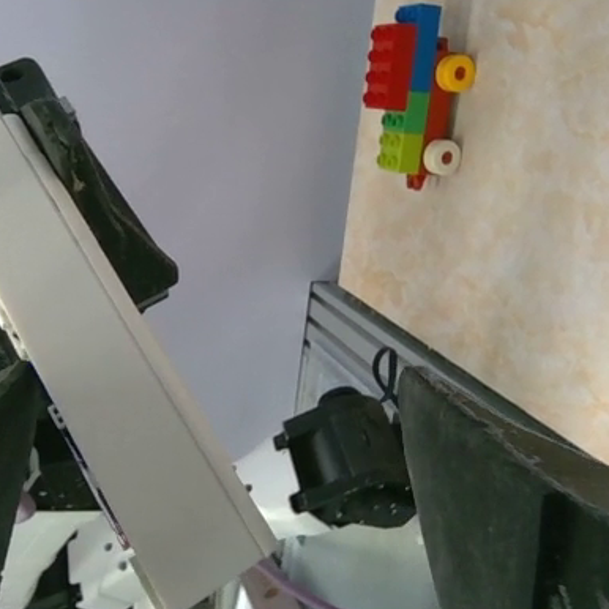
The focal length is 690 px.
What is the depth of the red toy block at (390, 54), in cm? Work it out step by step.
True span ≈ 6.2 cm
Edge pixels: (383, 108), (395, 24)
Apparent span = √((395 - 383)² + (108 - 24)²) = 85 px
Distance from the camera = focal length · true span / apparent span = 690 · 6.2 / 85 = 50.3 cm
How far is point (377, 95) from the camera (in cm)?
53.0
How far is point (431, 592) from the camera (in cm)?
58.3
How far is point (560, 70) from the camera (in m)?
0.44
